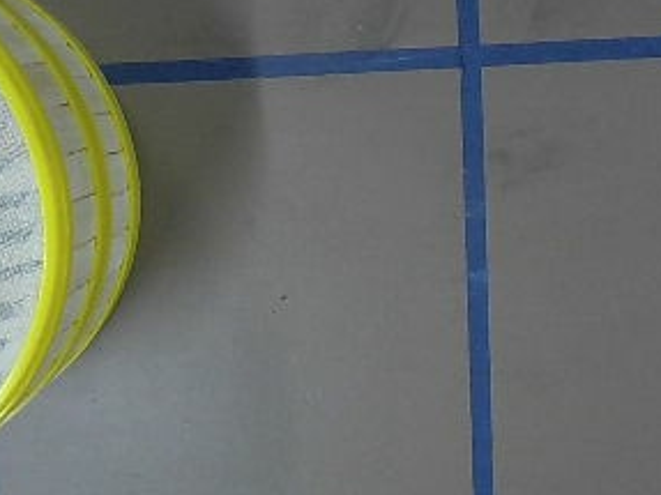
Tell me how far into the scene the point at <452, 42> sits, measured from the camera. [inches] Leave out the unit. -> 19.0
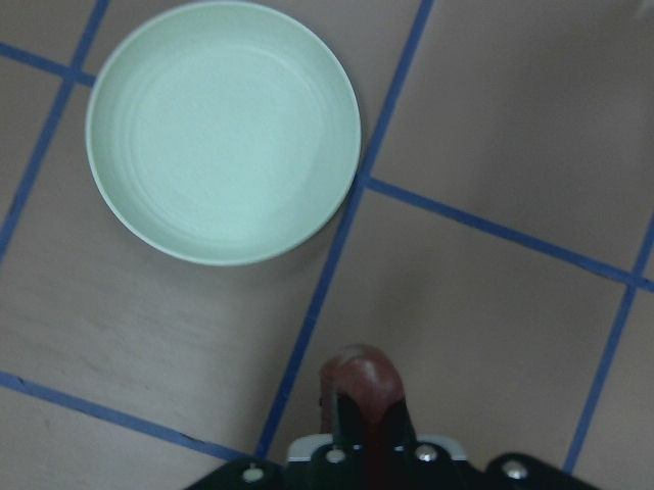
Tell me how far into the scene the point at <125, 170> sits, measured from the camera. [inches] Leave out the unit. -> 14.1
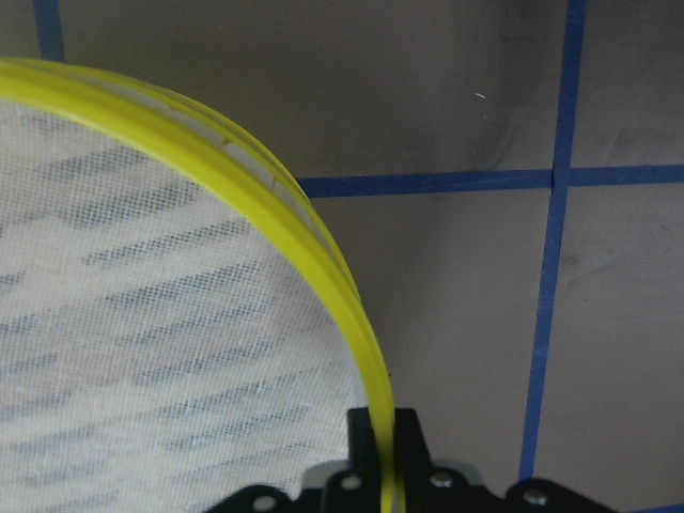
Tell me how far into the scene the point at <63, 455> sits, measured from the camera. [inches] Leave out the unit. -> 6.9
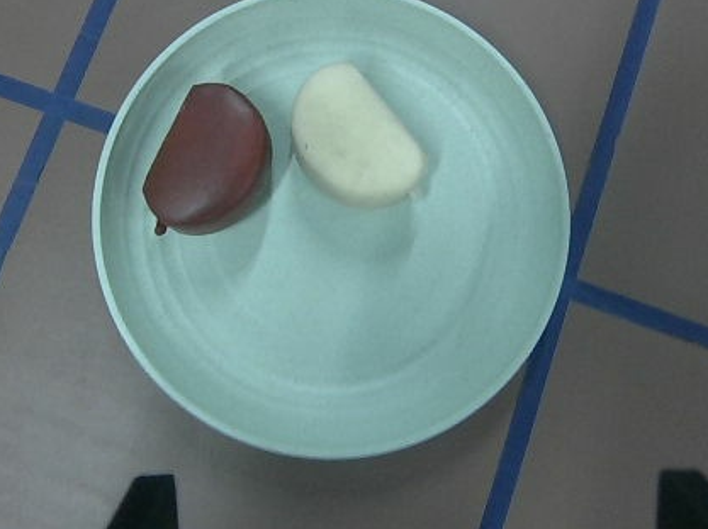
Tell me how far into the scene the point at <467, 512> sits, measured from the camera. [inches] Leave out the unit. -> 13.6
